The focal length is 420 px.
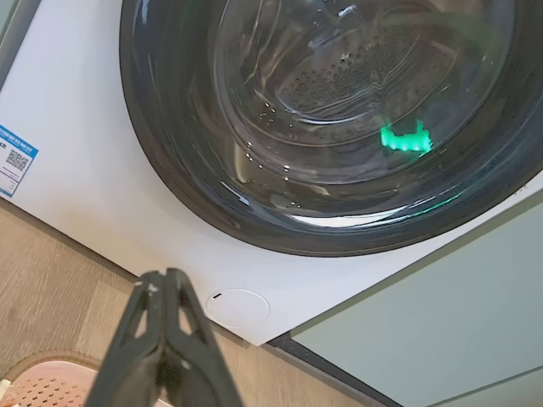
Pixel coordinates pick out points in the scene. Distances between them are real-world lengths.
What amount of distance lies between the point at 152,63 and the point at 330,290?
17.79 inches

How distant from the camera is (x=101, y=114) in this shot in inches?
18.98

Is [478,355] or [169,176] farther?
[478,355]

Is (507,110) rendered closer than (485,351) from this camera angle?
Yes

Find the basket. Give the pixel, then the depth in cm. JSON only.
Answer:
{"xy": [49, 390], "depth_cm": 39.8}

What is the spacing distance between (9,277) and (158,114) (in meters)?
0.320

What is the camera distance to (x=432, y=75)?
50.6 cm

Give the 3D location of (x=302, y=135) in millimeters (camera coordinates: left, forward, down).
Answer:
(-36, 541, -83)

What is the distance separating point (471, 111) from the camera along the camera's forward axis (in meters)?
0.519

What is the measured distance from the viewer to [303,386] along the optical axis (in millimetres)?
892

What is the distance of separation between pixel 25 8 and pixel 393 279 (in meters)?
0.636

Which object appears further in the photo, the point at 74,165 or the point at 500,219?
the point at 500,219

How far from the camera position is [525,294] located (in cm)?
75.2

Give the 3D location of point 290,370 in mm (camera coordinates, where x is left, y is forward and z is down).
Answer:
(-41, 893, 356)

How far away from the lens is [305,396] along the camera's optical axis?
34.41 inches

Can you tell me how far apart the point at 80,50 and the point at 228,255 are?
1.161 feet

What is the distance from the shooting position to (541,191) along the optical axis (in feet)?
2.025

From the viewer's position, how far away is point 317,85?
1.672 feet
